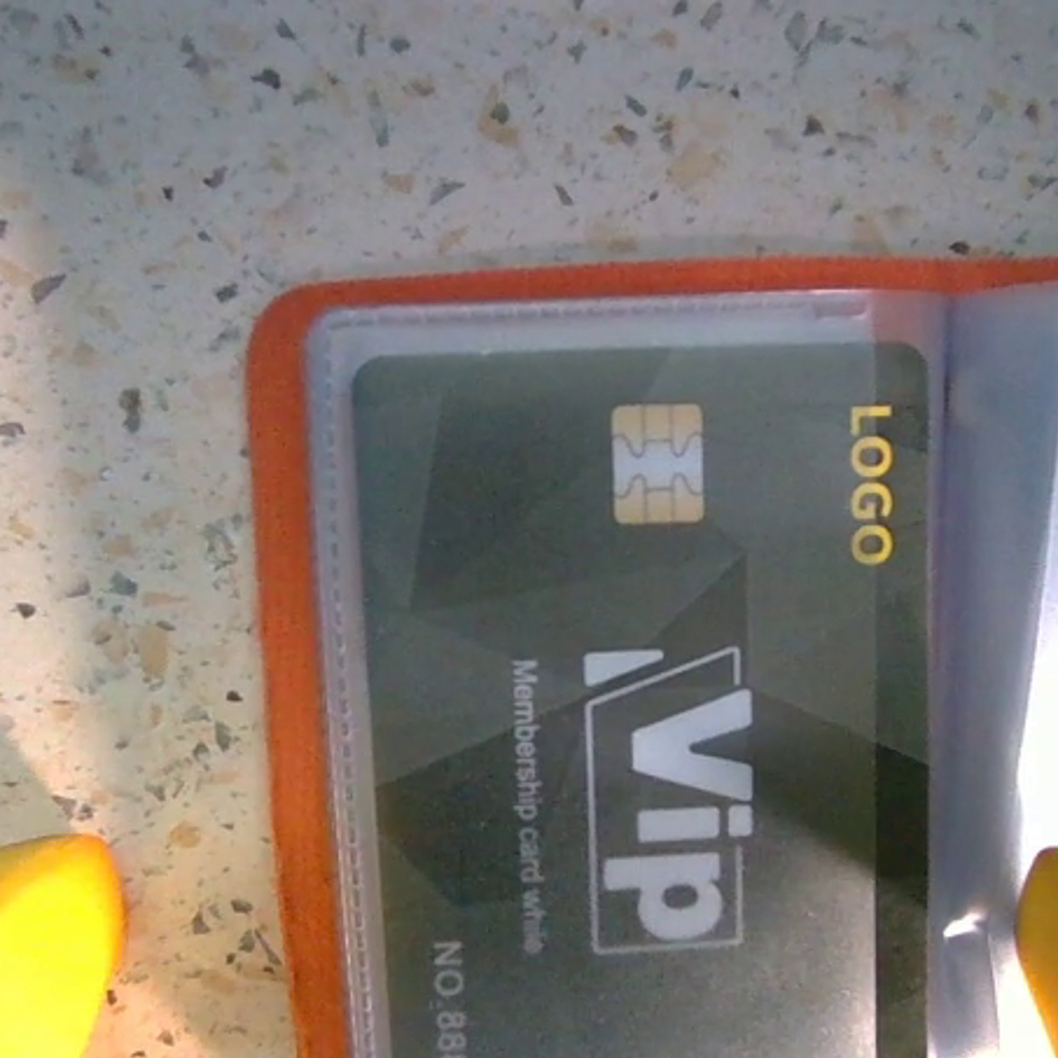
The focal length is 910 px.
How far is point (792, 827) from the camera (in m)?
0.092
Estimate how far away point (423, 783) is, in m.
0.090
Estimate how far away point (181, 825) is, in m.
0.095
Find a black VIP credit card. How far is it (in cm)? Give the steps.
Location: (641, 559)
Opposite edges: (372, 732), (926, 732)
Size in the image = 926 − 372 = 554 px
Actual size ≈ 5.6 cm
Depth = focal length × actual size / size in the image = 910 × 5.6 / 554 = 9.2 cm
